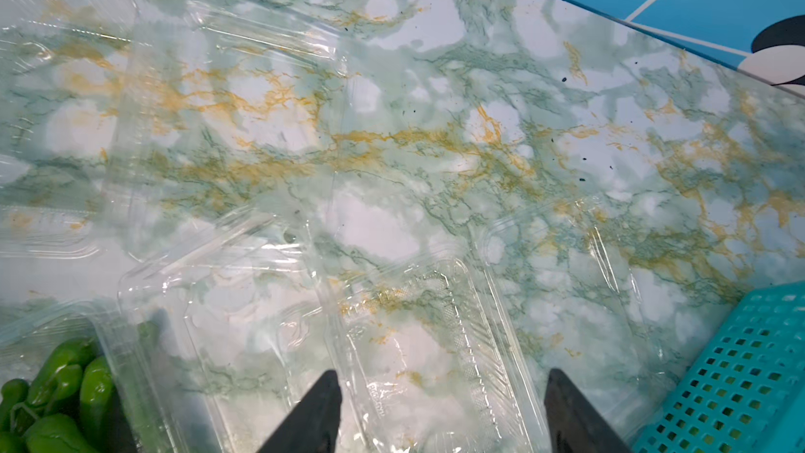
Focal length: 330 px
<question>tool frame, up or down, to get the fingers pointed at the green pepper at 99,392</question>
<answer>down</answer>
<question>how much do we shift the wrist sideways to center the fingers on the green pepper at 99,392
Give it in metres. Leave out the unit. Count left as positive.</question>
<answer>+0.222</answer>
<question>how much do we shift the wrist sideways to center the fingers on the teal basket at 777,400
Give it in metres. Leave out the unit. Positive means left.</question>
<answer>-0.194</answer>
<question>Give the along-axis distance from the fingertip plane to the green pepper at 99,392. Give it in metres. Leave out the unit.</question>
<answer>0.078</answer>
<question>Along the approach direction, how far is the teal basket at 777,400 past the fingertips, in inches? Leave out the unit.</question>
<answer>2.2</answer>
